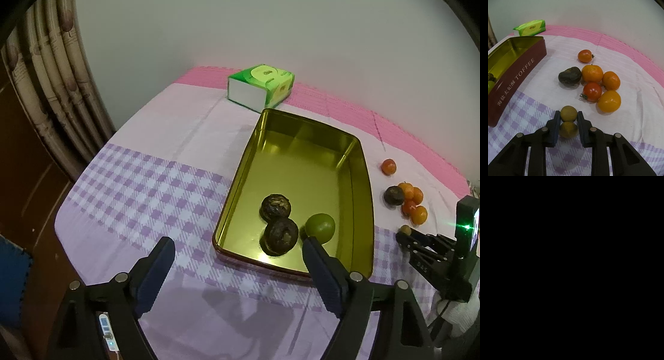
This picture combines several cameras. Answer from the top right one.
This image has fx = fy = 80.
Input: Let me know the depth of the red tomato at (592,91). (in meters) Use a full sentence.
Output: Relative to the camera, the red tomato at (592,91) sits at a depth of 0.127 meters.
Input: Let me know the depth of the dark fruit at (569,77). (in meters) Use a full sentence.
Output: Relative to the camera, the dark fruit at (569,77) sits at a depth of 0.133 meters.
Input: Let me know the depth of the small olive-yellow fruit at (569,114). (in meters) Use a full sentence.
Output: Relative to the camera, the small olive-yellow fruit at (569,114) sits at a depth of 0.108 meters.
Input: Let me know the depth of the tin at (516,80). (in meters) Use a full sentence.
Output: Relative to the camera, the tin at (516,80) sits at a depth of 0.133 meters.
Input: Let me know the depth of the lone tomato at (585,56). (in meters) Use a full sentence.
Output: Relative to the camera, the lone tomato at (585,56) sits at a depth of 0.178 meters.
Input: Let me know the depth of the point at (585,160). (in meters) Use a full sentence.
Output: Relative to the camera, the point at (585,160) sits at a depth of 0.089 meters.
